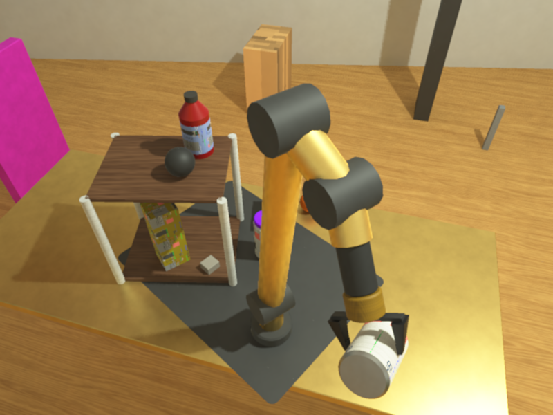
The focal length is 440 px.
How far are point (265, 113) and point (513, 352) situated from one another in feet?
5.683

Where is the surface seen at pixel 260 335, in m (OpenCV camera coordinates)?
(-0.036, 0.293, 1.004)

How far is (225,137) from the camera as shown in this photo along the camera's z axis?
1091 mm

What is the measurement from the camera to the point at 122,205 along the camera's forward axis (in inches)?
53.38

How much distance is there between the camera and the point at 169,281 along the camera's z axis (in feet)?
3.779

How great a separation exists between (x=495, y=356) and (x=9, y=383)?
173.0 cm

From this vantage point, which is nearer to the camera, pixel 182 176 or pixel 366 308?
pixel 366 308

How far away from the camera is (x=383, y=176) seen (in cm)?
254.2

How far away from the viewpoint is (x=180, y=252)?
3.772 feet

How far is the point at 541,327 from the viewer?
1.854 metres

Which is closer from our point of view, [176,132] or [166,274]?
[166,274]

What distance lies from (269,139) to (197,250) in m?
0.723

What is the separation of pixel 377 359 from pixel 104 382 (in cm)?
145.8

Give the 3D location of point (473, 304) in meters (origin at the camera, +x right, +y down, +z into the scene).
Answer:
(0.494, 0.243, 1.096)

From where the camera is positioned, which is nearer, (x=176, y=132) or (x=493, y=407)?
(x=493, y=407)

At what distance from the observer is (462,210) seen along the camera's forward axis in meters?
2.341

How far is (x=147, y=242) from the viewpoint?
1.236m

